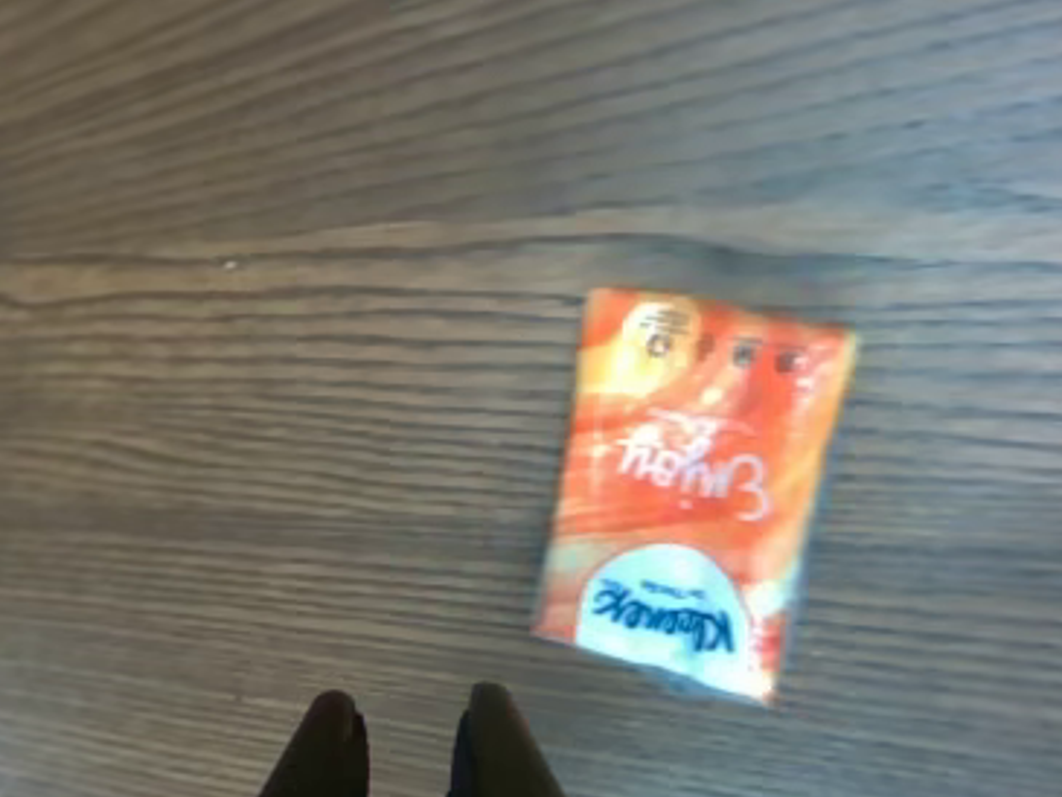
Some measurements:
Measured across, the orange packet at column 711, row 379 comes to 0.049 m.
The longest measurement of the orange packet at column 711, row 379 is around 0.075 m.
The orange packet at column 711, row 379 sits 0.187 m from the camera.
